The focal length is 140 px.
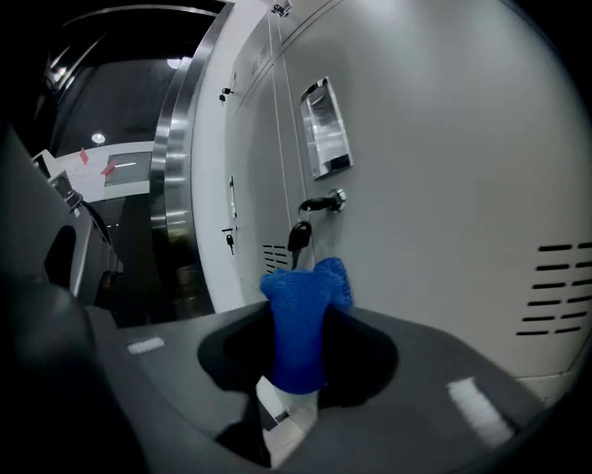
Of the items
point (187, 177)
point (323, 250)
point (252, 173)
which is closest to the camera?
point (323, 250)

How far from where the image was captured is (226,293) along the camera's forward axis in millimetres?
366

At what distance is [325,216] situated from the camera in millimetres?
125

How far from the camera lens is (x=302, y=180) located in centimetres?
14.2

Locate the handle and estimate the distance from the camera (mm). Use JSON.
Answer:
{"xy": [326, 129], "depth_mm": 108}

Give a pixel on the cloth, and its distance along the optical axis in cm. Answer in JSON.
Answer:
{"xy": [299, 318], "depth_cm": 8.7}

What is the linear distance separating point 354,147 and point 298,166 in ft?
0.22

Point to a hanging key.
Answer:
(299, 235)

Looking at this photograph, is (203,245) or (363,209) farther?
(203,245)

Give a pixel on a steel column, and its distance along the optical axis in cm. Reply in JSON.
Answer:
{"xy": [176, 184], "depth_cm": 29.4}

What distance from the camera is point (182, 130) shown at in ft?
0.95

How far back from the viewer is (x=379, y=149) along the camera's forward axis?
0.08 meters

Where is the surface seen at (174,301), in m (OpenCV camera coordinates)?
(-0.332, 0.182, 0.286)

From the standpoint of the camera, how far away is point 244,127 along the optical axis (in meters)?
0.24

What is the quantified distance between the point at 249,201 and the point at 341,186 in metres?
0.19

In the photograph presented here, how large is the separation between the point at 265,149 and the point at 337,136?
126 mm

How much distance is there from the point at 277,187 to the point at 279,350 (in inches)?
6.77

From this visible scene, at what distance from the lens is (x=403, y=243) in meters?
0.08

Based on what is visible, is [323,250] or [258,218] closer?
[323,250]

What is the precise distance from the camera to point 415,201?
0.07 meters

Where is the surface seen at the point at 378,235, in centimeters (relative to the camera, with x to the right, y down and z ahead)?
(5.8, 0.1, 9.1)
